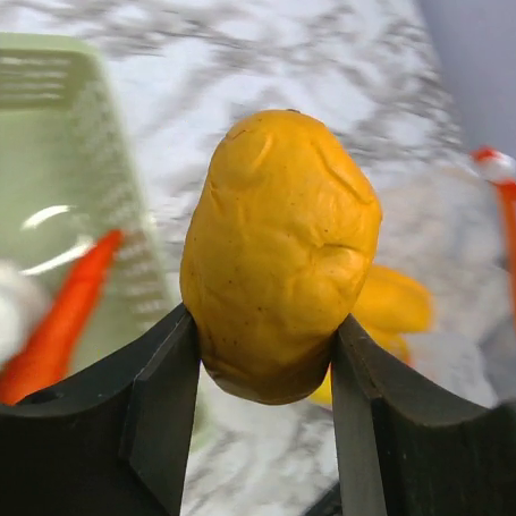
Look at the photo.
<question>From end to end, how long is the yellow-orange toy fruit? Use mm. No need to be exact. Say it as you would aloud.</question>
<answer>Eighty-two millimetres</answer>
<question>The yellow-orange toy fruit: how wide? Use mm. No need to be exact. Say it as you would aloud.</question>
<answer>Fifty millimetres</answer>
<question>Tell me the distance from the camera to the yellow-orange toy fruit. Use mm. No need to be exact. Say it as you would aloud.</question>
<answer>One hundred ten millimetres</answer>
